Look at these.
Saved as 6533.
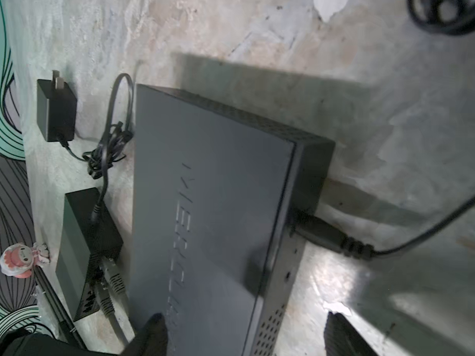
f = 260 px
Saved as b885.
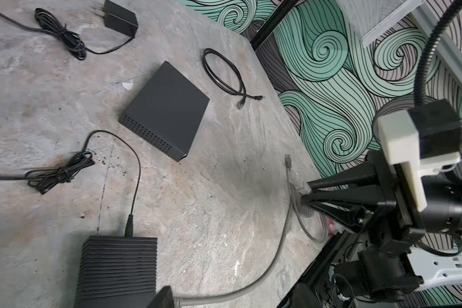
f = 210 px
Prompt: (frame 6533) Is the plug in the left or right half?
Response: Left

